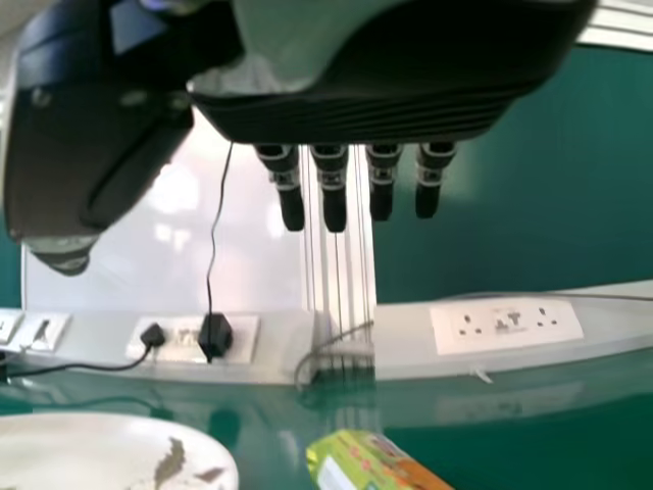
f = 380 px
Input: Which one is less deep in the scene, the spot at (x=212, y=278) or the packet seen at (x=367, y=461)?
Output: The packet seen at (x=367, y=461), I think.
Input: Estimate how far from the lens the spot at (x=359, y=234) is.
Output: Somewhere near 0.626 meters.
Input: Depth estimate for the plate seen at (x=113, y=449), please.
Output: 0.261 meters from the camera.
